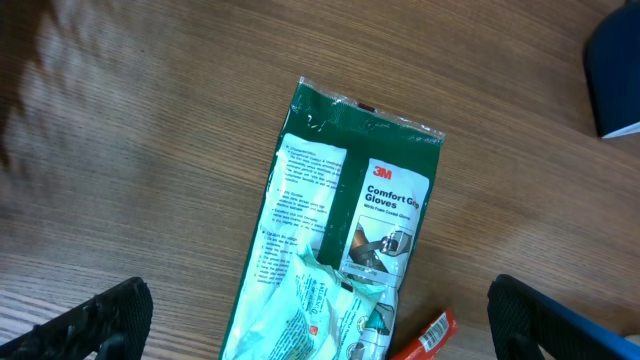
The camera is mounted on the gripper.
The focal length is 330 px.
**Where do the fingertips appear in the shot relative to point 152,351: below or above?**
Above.

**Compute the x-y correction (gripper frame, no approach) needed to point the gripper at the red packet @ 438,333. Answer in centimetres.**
Right: 9 centimetres; down: 15 centimetres.

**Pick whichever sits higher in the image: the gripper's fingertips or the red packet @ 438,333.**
The gripper's fingertips.

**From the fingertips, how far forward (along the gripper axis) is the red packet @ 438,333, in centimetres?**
~11 centimetres.

